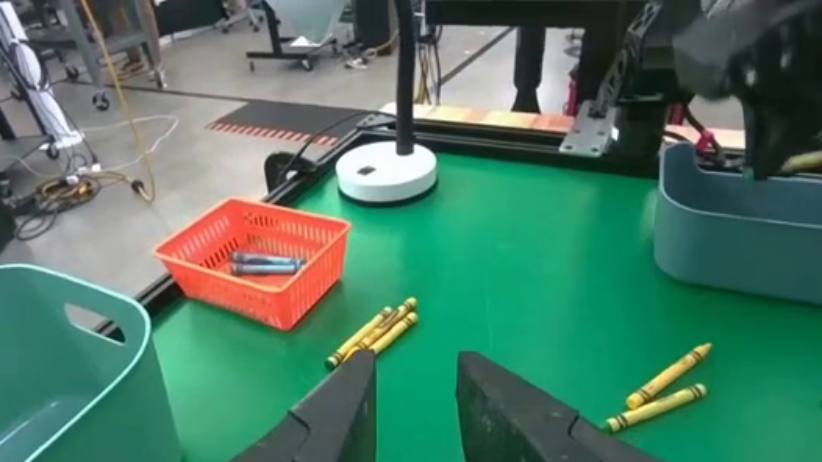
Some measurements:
jaw tips to the blue crayon located at x=239, y=256 forward along the tool axis: 15.9 in
lateral gap from the jaws to the blue crayon located at x=239, y=256: 5.8 in to the left
the yellow crayon located at x=643, y=395 camera range: 13.5 in
Image up/down needed from the gripper's centerline for the yellow crayon located at x=643, y=395: down
L/R offset from the jaws to the yellow crayon located at x=643, y=395: 6.9 in to the right
